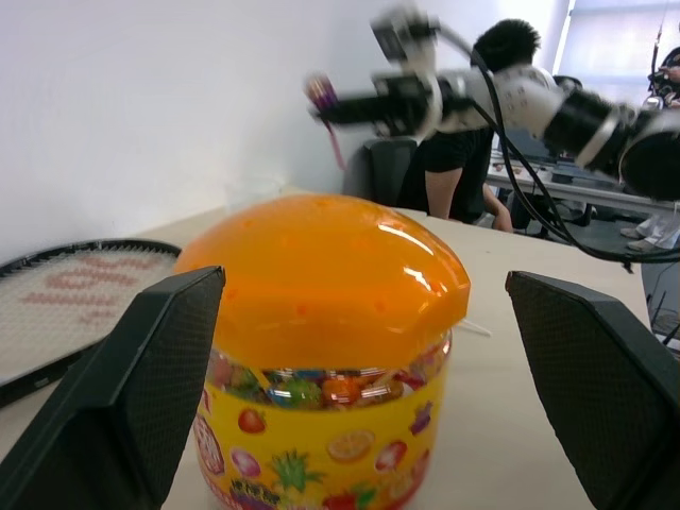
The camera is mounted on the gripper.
Looking at this photo, what's the depth of point (402, 52)?
I'd say 36.6cm.
Need to know if point (45, 300) is further from the camera than point (582, 460). (Y/N)
Y
Measure how far point (402, 52) and point (551, 90) are from each other.
They're about 13.9cm apart.
what is distance of point (551, 90) to the camera
37.1cm from the camera.
Please tell me the depth of point (334, 449) as seen from the camera.
16.6cm, roughly.
I need the depth offset of point (648, 187) relative to point (559, 350), please.
Point (648, 187) is 26.3cm farther back.
